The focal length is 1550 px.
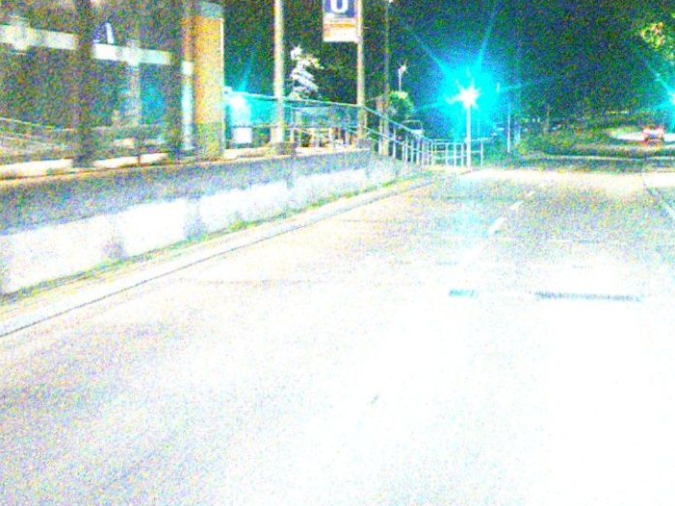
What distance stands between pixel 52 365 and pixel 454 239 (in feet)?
38.7

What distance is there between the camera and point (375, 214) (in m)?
27.6

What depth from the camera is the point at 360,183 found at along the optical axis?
33047 mm

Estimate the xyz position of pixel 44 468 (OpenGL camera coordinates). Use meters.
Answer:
(-1.29, -0.91, -7.33)

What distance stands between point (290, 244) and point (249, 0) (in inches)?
2031

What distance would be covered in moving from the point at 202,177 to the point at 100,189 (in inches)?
160

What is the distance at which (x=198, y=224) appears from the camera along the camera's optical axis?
19705 mm

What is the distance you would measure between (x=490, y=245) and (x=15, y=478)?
1401 centimetres

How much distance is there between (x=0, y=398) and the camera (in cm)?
926

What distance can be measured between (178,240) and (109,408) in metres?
9.89

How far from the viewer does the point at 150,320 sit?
12784 mm

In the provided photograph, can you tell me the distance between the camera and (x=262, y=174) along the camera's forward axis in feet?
75.3

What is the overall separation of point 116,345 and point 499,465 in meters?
4.70

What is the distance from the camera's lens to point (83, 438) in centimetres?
802

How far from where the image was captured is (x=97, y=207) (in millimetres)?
15390

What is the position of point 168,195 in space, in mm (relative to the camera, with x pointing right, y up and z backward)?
(-1869, 626, -17898)

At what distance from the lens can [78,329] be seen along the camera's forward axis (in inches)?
482

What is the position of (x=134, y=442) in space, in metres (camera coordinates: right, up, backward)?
(-0.97, -0.87, -7.88)
